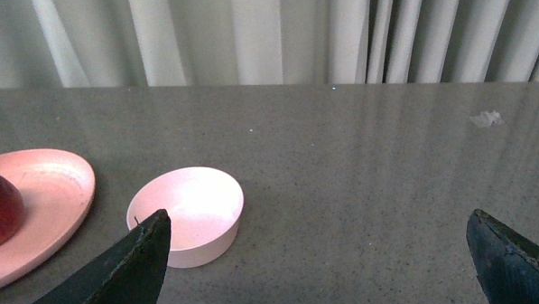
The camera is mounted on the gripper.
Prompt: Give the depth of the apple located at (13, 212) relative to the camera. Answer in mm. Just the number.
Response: 396

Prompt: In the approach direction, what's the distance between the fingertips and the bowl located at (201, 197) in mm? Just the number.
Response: 272

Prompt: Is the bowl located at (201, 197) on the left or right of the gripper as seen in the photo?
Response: left

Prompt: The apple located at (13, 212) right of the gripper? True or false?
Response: False.

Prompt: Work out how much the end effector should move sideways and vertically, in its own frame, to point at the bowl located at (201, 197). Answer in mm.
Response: 117 left, 215 down

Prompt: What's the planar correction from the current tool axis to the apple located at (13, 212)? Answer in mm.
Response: 316 left, 199 down

